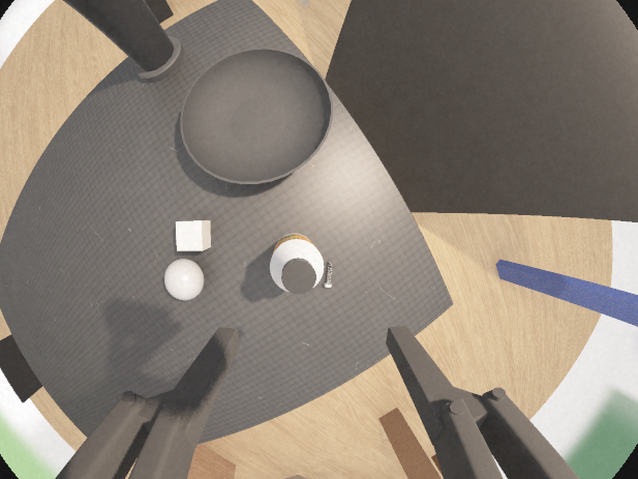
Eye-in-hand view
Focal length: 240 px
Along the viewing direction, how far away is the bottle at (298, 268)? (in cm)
20.0 cm
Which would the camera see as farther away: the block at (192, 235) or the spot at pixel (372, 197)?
the spot at pixel (372, 197)
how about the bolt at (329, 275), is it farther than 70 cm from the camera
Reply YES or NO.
NO
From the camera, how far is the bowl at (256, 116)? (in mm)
298 mm
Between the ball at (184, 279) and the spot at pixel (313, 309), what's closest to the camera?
the ball at (184, 279)
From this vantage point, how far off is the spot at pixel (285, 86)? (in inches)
11.4 in
